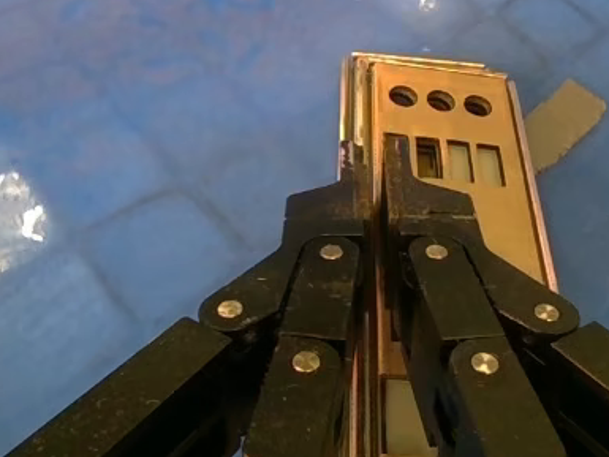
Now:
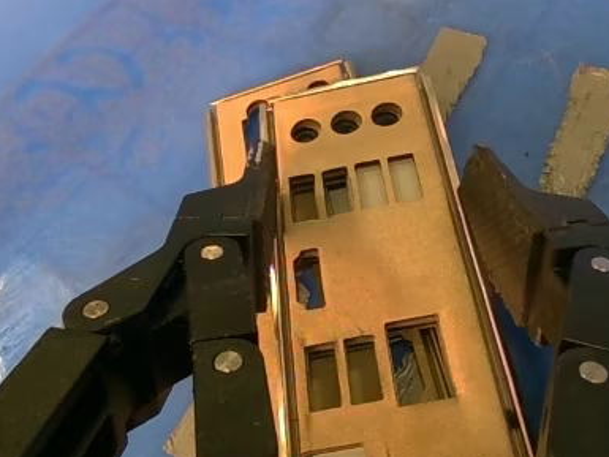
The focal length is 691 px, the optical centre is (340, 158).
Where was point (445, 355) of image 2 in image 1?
hidden
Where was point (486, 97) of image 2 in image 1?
[596, 156]
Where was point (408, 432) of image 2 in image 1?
hidden
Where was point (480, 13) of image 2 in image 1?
[603, 81]
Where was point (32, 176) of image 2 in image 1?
[142, 48]
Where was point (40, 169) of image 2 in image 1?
[151, 45]
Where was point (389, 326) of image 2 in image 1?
hidden
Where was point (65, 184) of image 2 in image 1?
[175, 69]
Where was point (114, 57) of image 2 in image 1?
out of view
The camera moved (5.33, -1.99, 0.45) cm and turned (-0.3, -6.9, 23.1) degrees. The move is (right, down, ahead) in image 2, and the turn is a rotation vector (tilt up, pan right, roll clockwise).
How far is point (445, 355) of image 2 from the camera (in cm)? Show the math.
Match in image 1: hidden, so can't triangulate
Depth ≈ 14.4 cm
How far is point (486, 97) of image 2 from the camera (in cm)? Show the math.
Match in image 1: (596, 156)
Lens distortion: small
Without the rotation = (596, 156) rotated by (0.3, 6.9, -23.1) degrees = (670, 29)
Parallax in x = 670 - 486 = 184 px
Pixels from centre = 670 - 340 = 330 px
Depth = (focal length × move right - pixels from centre × move ahead) / parallax = (691 × 5.33 - 330 × 0.45) / 184 = (3683.03 - 148.5) / 184 = 3534.53 / 184 = 19.2 cm
